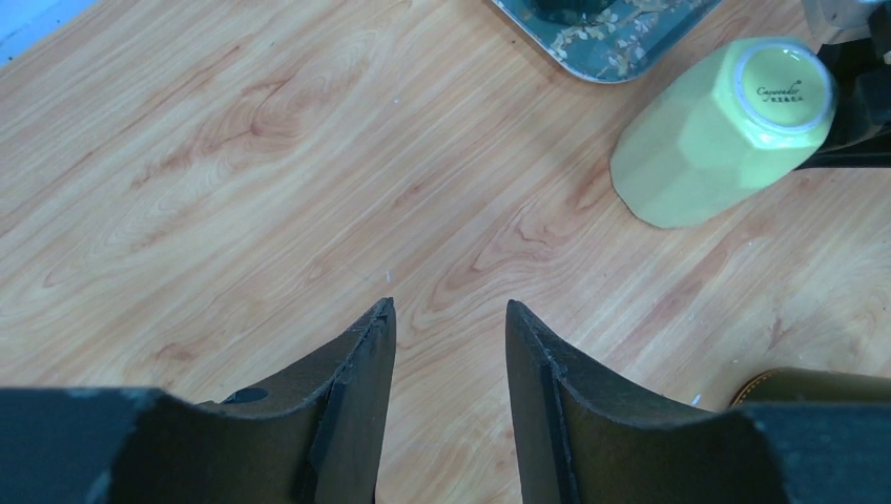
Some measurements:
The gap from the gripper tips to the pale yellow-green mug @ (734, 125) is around 16.9cm.
